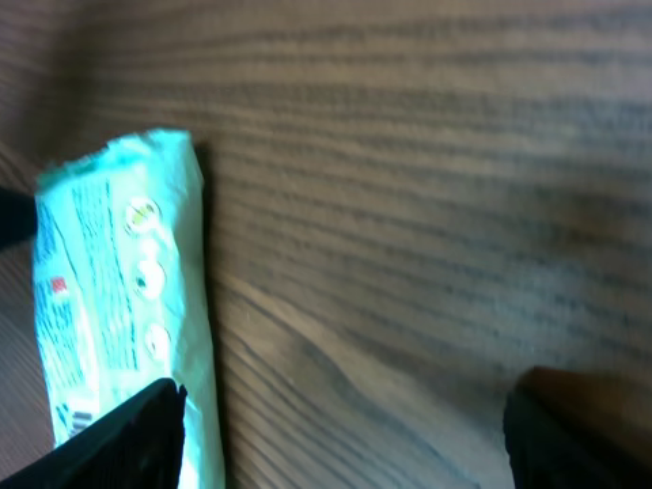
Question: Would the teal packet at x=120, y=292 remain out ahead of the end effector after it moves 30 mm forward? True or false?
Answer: True

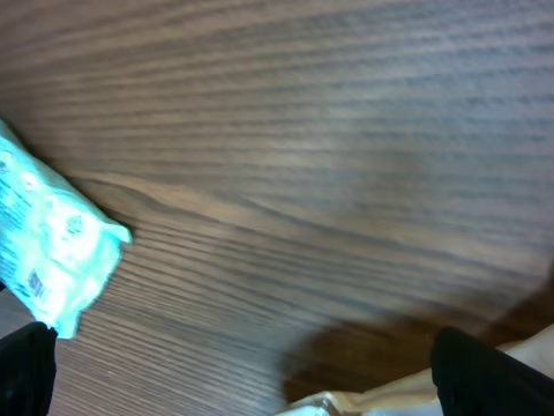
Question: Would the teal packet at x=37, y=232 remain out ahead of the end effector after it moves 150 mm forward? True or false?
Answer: False

